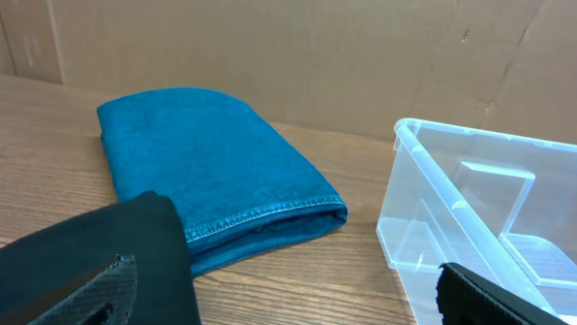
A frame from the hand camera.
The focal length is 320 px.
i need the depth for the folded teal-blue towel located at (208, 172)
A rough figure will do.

Approx. 0.34 m.

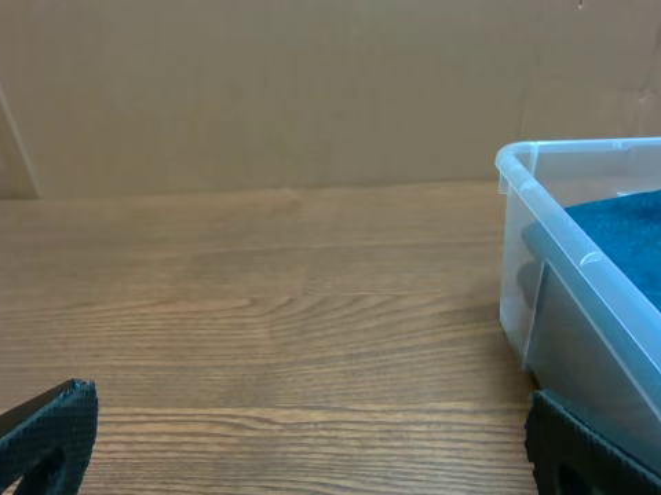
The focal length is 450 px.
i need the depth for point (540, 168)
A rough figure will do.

Approx. 0.33 m.

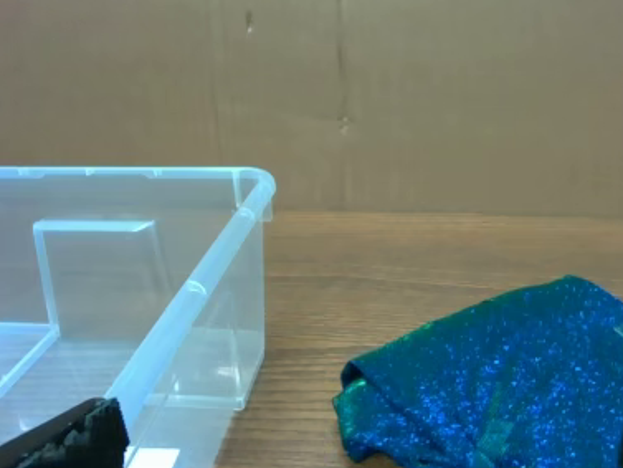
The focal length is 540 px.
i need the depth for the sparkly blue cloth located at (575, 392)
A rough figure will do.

Approx. 0.29 m.

